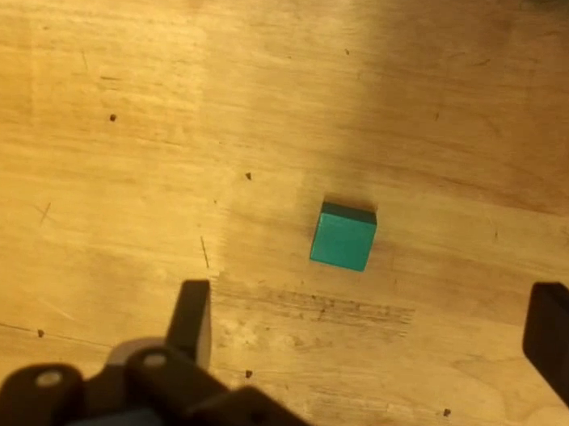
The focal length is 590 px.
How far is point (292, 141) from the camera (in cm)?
36.3
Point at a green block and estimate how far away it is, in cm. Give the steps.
Location: (344, 239)
Opposite edges: (337, 266), (351, 206)
Span in the image = sqrt((351 - 337)**2 + (266 - 206)**2) = 62 px
Actual span ~ 3.7 cm
Depth = focal length * actual span / span in the image = 590 * 3.7 / 62 = 35.2 cm
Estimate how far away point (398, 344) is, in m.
0.40
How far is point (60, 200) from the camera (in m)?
0.40
